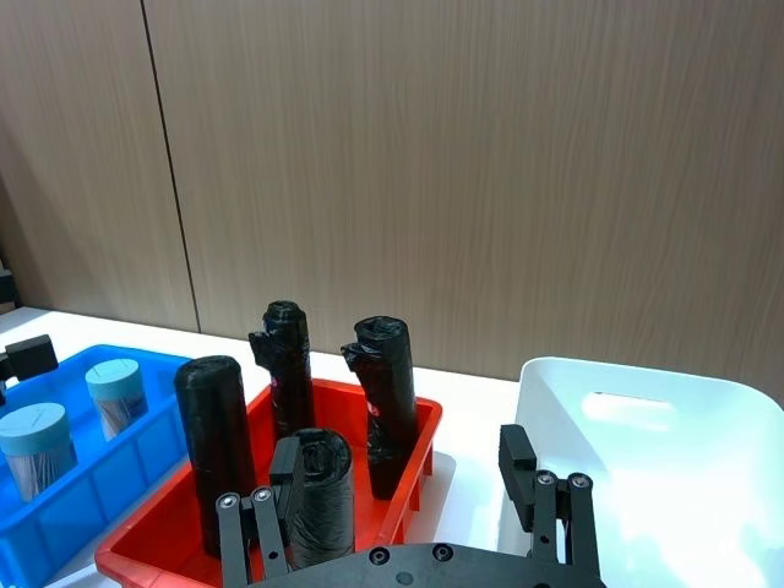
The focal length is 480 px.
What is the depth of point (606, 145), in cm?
50.1
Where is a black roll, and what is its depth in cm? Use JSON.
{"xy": [211, 398], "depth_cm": 32.8}
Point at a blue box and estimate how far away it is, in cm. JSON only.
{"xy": [44, 532], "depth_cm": 34.9}
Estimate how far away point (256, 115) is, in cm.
60.3
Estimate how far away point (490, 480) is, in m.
0.461
